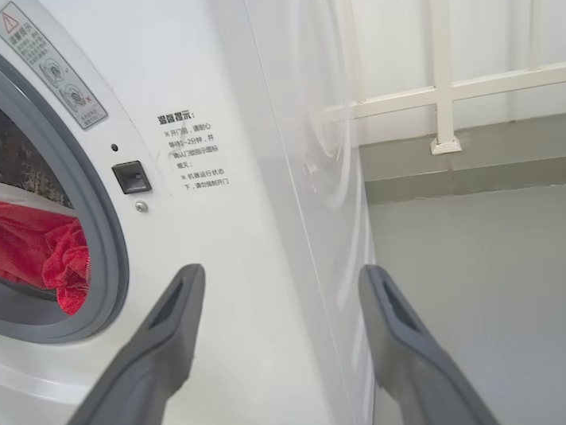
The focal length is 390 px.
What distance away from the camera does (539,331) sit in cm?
59.1

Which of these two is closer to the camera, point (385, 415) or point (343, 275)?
point (343, 275)

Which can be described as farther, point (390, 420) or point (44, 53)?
point (390, 420)

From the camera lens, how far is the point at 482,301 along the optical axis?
2.186 ft

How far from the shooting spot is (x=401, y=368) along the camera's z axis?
0.236 ft

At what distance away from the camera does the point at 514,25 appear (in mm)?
832

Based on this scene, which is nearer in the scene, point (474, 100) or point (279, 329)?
point (279, 329)

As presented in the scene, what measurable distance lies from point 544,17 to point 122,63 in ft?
3.11

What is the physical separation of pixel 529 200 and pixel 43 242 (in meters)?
0.93

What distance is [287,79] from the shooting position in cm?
26.7

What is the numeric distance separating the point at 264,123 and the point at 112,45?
0.09 meters

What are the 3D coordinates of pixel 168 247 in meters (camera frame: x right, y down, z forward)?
(-0.081, 0.025, 0.274)

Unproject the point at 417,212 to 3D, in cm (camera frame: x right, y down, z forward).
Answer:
(31.8, 0.2, 92.9)

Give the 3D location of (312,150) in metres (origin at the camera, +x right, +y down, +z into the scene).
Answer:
(0.025, -0.050, 0.321)

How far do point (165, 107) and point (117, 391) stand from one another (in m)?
0.16

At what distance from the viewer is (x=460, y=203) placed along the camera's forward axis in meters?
0.92

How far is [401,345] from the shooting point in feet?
0.24

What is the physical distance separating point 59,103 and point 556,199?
3.155ft

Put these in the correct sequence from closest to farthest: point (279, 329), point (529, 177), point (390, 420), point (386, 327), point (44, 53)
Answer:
point (386, 327) < point (44, 53) < point (279, 329) < point (390, 420) < point (529, 177)

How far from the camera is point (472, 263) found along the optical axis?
0.75m

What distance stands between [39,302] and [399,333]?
0.44m

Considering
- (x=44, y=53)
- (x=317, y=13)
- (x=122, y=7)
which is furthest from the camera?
(x=317, y=13)

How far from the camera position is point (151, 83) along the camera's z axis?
0.634 feet
